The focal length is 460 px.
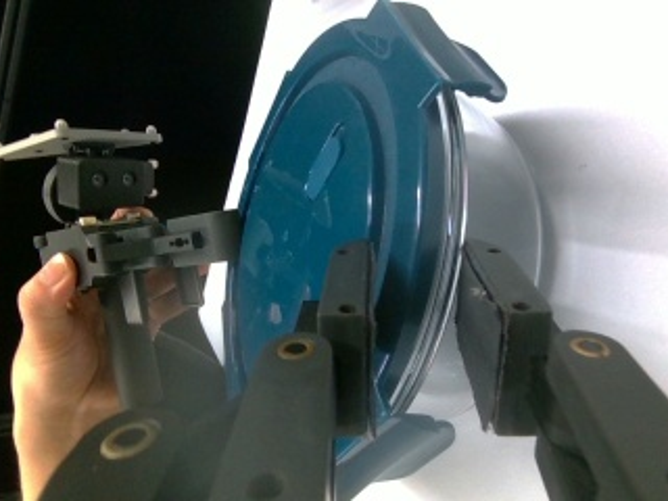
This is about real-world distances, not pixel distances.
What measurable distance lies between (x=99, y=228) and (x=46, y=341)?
0.068 m

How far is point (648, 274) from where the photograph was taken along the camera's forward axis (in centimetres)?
11.1

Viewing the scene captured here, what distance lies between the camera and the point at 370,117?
4.48 inches

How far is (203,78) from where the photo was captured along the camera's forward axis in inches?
47.64

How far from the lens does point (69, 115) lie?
113.0 cm

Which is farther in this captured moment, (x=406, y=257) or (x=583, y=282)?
(x=583, y=282)

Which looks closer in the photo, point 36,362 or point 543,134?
point 543,134

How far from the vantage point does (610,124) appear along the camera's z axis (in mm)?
126

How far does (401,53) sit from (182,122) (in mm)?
1214

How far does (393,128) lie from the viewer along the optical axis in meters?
0.099

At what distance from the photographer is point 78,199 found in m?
0.255

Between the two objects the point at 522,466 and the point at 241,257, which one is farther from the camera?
the point at 241,257

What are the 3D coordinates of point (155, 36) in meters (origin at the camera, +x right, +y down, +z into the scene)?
(-0.439, -0.531, 1.163)

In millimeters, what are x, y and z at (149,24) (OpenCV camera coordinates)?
(-451, -558, 1155)

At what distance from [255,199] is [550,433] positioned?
0.167 metres

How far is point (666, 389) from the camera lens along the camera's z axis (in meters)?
0.103

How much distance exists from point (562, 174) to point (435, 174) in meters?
0.074

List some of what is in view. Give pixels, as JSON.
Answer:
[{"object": "lid", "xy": [320, 178]}]
